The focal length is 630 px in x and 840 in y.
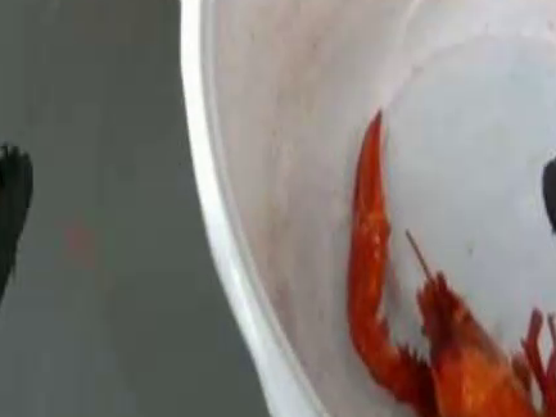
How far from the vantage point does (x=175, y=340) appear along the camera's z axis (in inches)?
8.66

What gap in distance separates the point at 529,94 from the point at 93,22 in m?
0.18

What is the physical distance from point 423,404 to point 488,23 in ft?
0.41

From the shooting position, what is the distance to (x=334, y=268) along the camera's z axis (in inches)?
8.95

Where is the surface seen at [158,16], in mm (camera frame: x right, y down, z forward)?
(-50, -61, 257)

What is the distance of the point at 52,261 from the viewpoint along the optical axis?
226 mm

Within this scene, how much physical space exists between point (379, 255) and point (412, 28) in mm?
84

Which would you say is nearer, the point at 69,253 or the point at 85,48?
the point at 69,253

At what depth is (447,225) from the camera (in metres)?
0.23

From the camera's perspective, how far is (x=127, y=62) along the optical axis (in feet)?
0.82

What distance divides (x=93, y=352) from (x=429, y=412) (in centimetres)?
11.5

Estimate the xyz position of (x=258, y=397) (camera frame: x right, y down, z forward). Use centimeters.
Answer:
(-0.7, 4.8, 21.6)

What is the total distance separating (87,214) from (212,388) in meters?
0.07

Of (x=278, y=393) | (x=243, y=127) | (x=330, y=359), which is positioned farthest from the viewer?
(x=330, y=359)

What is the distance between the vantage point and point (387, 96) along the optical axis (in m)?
0.25

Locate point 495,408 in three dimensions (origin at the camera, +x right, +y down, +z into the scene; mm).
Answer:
(62, 43, 185)

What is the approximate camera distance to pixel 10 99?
0.24 metres

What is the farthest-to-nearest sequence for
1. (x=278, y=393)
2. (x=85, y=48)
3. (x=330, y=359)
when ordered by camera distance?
1. (x=85, y=48)
2. (x=330, y=359)
3. (x=278, y=393)

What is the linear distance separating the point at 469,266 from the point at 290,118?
0.252ft

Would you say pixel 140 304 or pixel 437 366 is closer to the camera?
pixel 437 366

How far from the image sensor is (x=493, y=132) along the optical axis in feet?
0.82

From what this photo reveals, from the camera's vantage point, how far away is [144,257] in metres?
0.23
